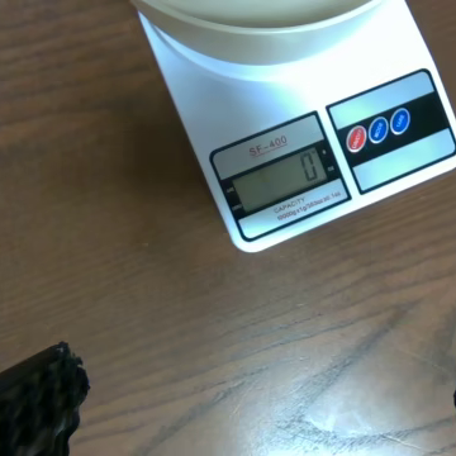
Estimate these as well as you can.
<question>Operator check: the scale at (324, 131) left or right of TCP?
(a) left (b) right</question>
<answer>b</answer>
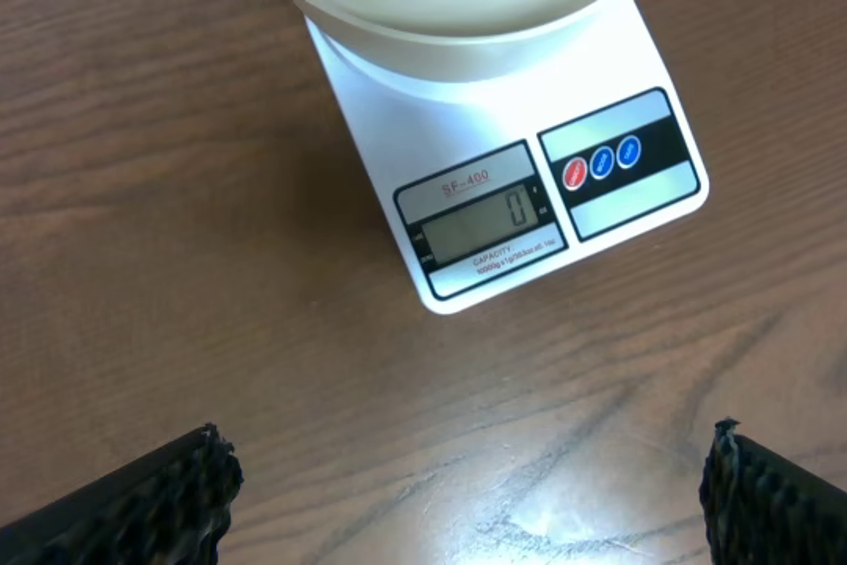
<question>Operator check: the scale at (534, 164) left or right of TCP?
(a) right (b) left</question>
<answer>a</answer>
